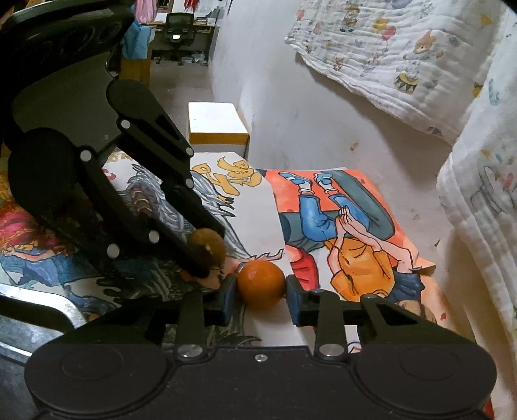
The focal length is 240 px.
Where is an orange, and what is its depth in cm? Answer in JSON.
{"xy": [261, 285], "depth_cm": 13.8}
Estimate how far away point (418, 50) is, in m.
0.159
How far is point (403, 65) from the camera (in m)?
0.186
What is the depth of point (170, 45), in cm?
304.3
